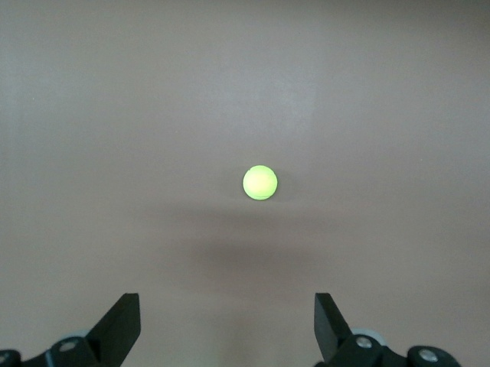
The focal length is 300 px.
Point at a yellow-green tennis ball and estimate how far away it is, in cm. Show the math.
Pixel: (259, 179)
Edges: (248, 170), (272, 194)
Apparent size = sqrt((272 - 248)^2 + (194 - 170)^2) = 34 px
Physical size: about 6.4 cm
Distance from the camera = focal length * physical size / apparent size = 300 * 6.4 / 34 = 56.5 cm
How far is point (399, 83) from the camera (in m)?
0.56
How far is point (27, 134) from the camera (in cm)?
61.6
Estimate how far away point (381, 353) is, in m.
0.10
